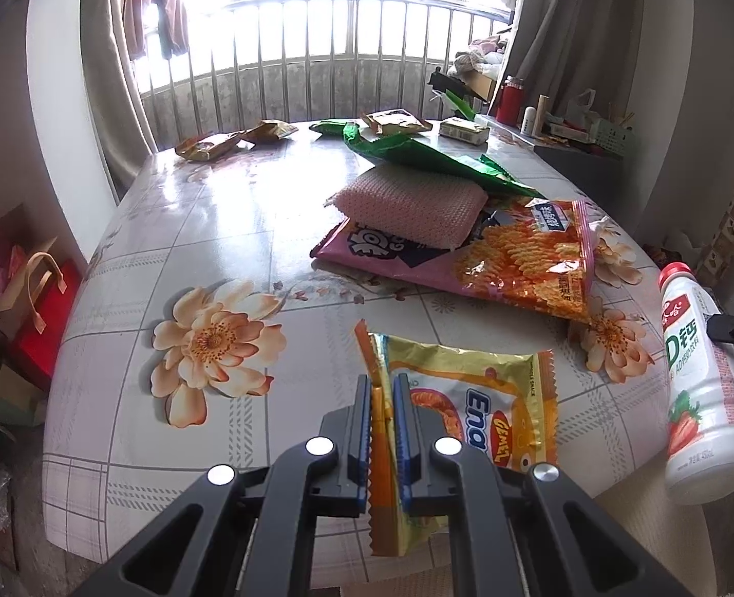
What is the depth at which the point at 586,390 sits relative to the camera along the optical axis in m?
0.151

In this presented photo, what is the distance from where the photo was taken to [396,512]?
0.270ft

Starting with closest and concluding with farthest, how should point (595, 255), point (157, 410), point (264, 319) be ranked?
point (157, 410), point (264, 319), point (595, 255)

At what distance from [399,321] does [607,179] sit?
1.286 meters

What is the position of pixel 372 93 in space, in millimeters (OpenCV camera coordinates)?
(27, -1350, 1767)

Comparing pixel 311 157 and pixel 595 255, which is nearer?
pixel 595 255

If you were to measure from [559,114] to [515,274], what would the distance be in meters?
1.298

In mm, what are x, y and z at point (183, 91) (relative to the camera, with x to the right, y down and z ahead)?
(-1196, -1348, 1460)

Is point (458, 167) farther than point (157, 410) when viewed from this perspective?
Yes

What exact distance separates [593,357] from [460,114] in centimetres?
143.2

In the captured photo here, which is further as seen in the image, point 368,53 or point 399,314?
point 368,53

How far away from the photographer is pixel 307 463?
69 mm

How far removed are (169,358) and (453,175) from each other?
9.84 inches

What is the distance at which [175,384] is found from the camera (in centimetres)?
15.3

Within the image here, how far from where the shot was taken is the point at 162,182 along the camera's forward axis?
1.200ft

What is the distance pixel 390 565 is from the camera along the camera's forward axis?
9.8 cm

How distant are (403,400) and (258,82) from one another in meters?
2.156

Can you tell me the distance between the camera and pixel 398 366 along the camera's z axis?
0.133 m

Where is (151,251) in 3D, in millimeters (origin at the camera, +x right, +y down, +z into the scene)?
(-203, -46, 246)

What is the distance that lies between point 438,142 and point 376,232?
0.306 meters

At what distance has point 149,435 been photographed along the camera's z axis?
13.0 cm

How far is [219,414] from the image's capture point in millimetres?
143

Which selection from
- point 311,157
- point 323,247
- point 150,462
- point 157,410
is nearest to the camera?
point 150,462
